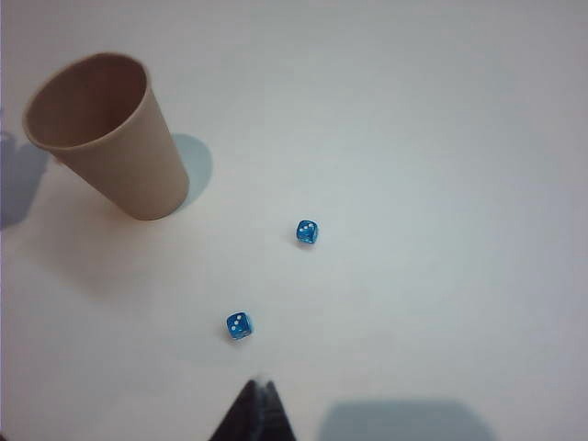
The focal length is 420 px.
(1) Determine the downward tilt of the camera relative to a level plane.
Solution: 59°
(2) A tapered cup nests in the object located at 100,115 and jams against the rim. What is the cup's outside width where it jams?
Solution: 7 cm
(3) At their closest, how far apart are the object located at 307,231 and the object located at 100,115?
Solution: 9 cm
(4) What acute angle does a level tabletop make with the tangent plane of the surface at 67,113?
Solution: 82°
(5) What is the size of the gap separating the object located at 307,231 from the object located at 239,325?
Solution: 6 cm
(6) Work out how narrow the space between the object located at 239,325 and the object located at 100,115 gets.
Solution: 9 cm
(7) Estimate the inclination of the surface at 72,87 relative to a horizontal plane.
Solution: 80°
